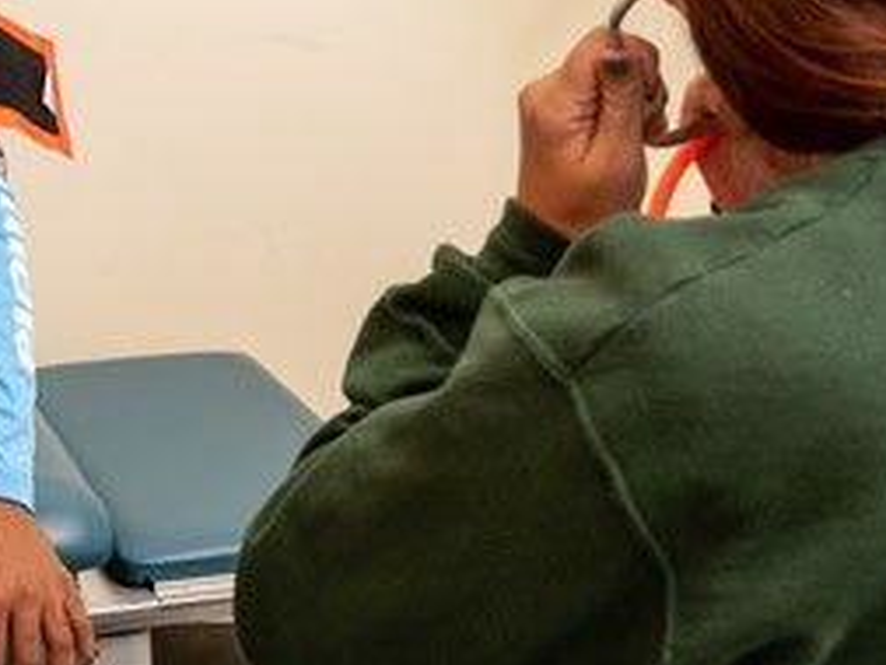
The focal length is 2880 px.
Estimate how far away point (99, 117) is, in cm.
290.7
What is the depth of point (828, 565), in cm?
139.5
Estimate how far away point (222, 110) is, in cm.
293.6
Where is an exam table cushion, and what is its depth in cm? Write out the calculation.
Location: (176, 453)
Edge pixels: (50, 369), (257, 509)
Span in the image = sqrt((257 - 50)^2 + (509 - 369)^2) = 250 px
Physical span ≈ 21.0 cm
Distance = focal length * physical span / span in the image = 2880 * 21.0 / 250 = 241.9 cm
